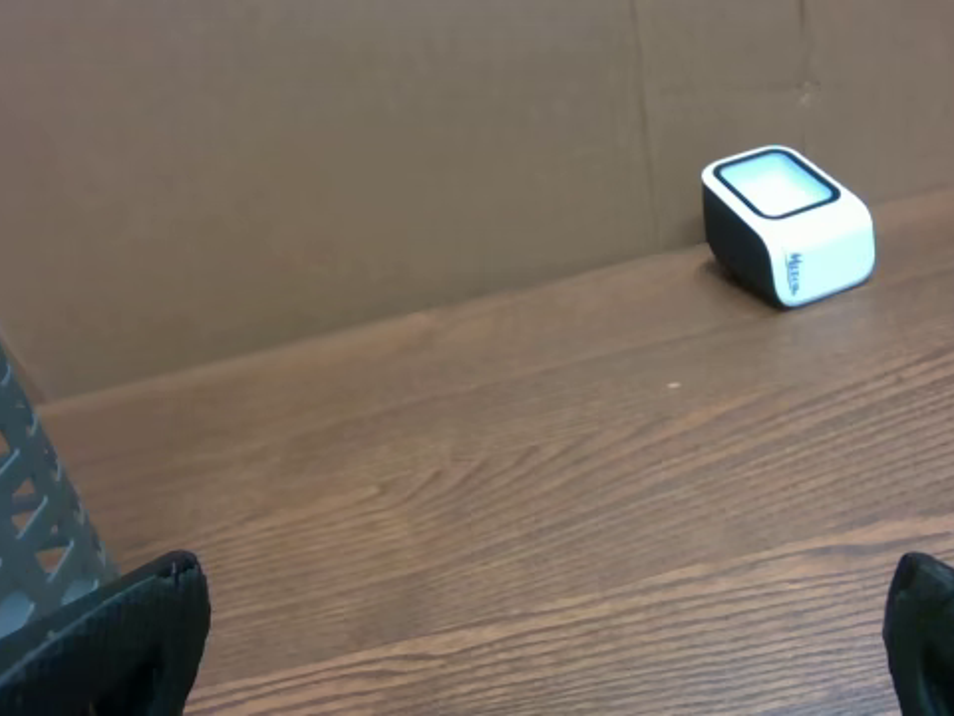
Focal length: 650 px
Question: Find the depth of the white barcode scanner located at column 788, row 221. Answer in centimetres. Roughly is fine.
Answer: 46 cm

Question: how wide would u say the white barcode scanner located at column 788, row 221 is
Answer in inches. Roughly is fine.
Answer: 4 in

